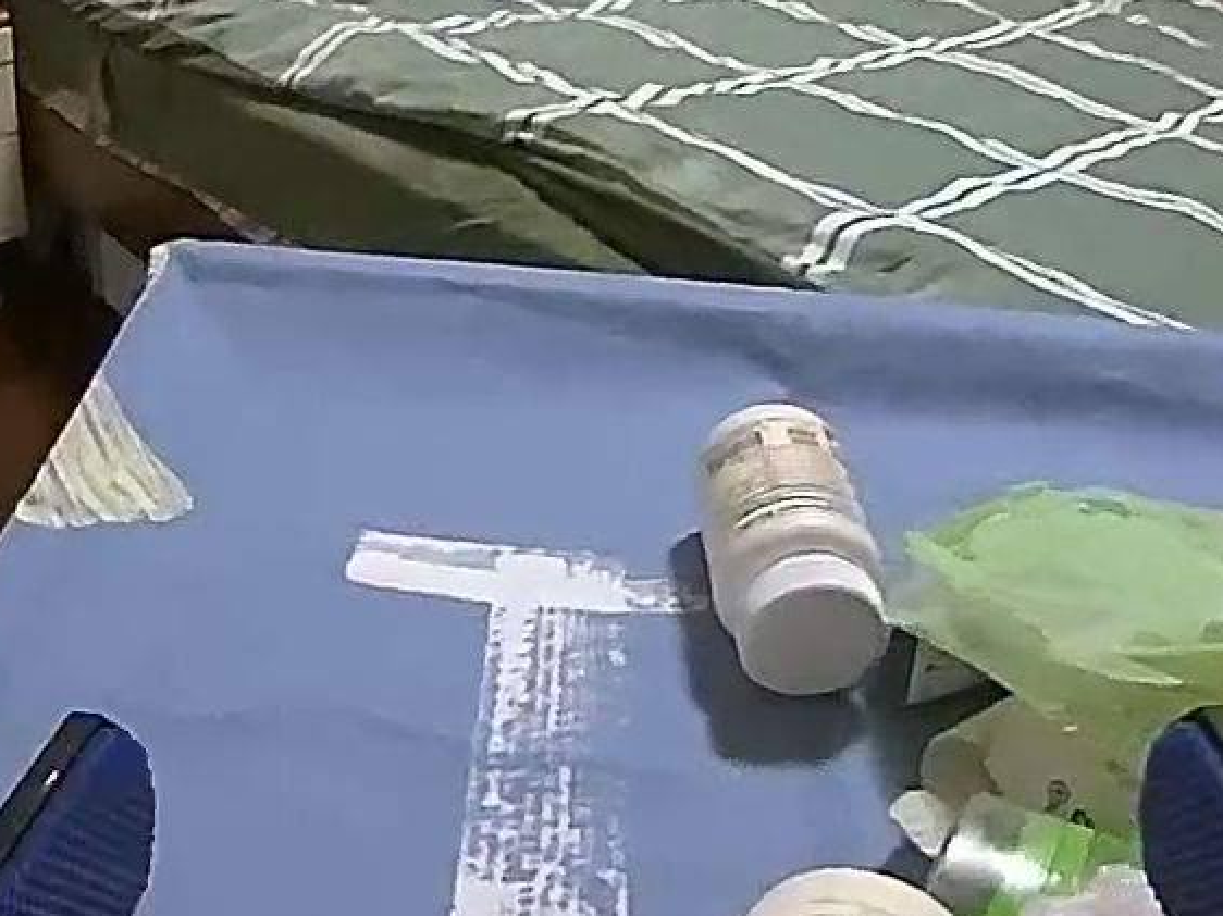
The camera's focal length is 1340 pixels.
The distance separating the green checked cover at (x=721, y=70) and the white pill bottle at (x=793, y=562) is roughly 47.2 in.
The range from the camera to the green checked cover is 58.1 in.
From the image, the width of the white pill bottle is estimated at 1.8 in.
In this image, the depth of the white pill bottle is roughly 13.7 in.
